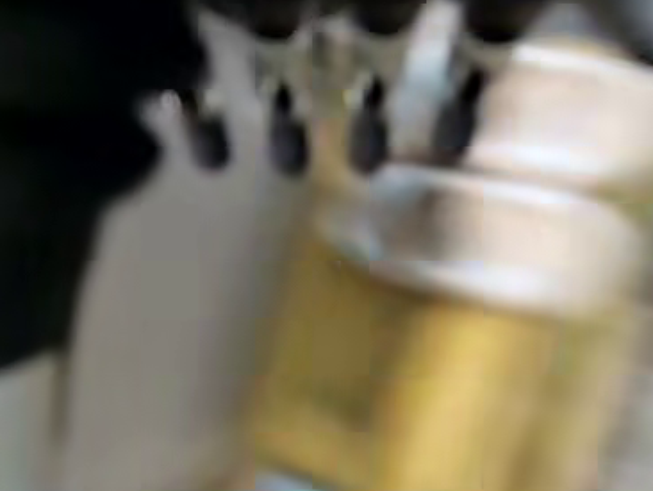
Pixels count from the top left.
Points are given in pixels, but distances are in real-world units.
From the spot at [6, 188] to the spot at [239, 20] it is 0.048 m.
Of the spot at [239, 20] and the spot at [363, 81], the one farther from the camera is the spot at [363, 81].
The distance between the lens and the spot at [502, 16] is 0.102 m.
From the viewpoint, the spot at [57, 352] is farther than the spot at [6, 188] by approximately 0.035 m.
